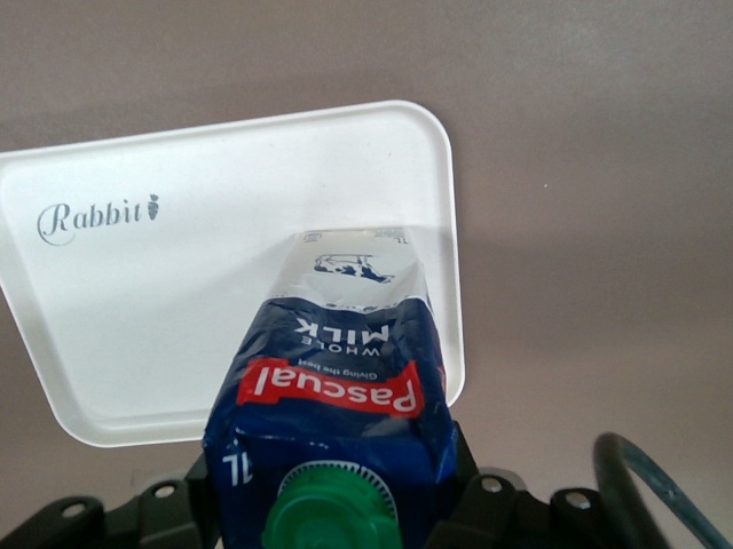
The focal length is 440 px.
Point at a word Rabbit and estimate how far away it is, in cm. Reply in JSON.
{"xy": [92, 217], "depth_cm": 28.5}
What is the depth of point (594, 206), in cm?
28.7
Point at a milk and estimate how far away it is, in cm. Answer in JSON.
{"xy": [332, 378], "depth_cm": 12.9}
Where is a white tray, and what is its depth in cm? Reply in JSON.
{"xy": [149, 297], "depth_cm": 30.2}
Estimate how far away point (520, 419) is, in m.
0.340
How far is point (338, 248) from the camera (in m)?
0.239
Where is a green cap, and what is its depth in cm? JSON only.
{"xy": [328, 515], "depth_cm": 10.2}
